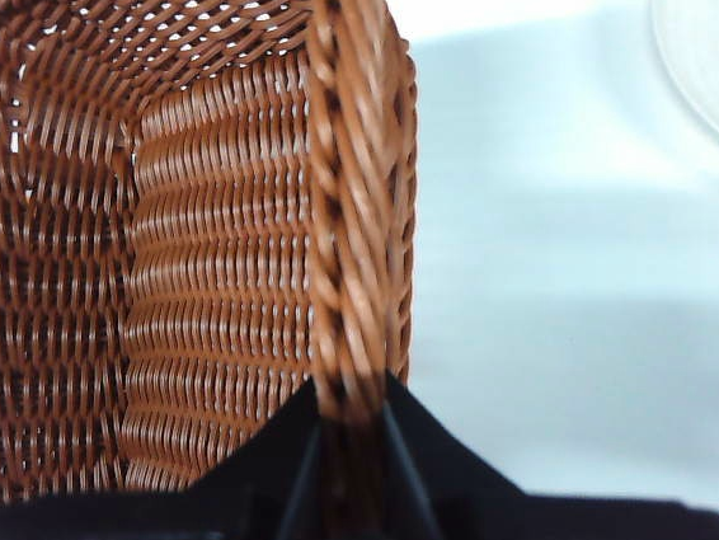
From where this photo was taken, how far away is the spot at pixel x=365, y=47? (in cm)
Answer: Roughly 11.1 centimeters.
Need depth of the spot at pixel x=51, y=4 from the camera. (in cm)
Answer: Roughly 20.7 centimeters.
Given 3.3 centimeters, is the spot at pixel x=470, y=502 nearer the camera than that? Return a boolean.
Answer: False
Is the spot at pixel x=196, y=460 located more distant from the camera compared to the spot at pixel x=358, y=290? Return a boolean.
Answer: True
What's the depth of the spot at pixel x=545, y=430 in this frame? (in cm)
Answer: Roughly 25.7 centimeters.
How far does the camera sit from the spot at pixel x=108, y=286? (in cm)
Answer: Roughly 25.5 centimeters.
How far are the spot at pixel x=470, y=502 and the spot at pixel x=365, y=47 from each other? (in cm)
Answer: Roughly 8.4 centimeters.
